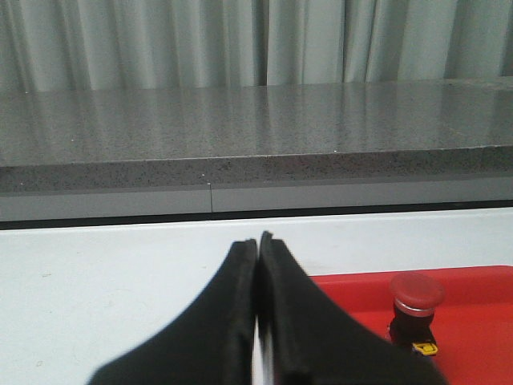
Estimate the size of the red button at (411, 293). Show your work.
True span ~ 3.5 cm
Opposite edges: (393, 293), (444, 293)
Span in pixels = 444 - 393 = 51 px
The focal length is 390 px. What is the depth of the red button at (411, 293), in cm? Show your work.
Distance from the camera = focal length * true span / span in pixels = 390 * 3.5 / 51 = 26.8 cm
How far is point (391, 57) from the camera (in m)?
1.035
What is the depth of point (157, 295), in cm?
41.9
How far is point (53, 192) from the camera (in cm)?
55.2
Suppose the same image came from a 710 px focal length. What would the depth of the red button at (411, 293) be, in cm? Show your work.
Distance from the camera = focal length * true span / span in pixels = 710 * 3.5 / 51 = 48.7 cm
